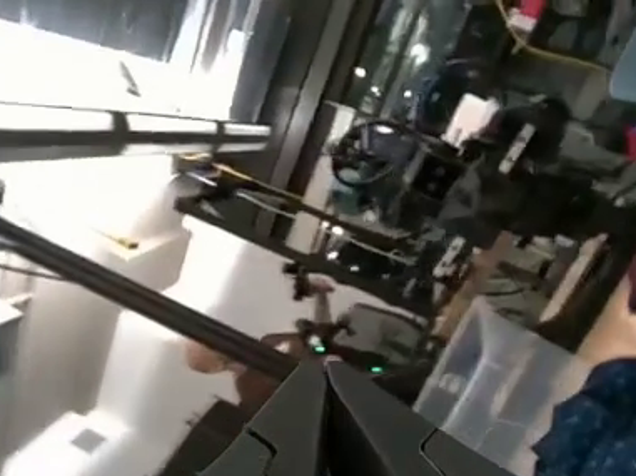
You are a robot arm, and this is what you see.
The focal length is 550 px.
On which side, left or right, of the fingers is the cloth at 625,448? Going by the photo, right.
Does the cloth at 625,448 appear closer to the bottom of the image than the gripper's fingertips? Yes.
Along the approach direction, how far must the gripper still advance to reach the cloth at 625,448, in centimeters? That'd be 21.5 centimeters.
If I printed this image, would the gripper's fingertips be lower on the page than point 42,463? No.
